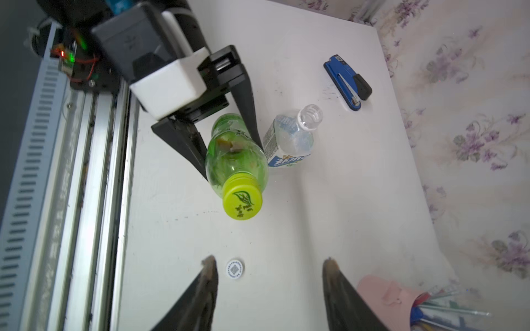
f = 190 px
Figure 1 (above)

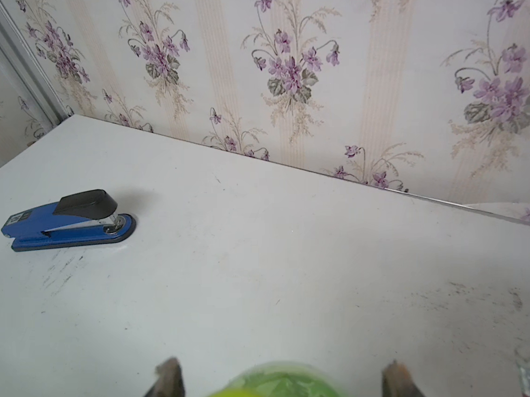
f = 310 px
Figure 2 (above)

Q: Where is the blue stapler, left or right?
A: Left.
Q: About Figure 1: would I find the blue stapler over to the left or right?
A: Right.
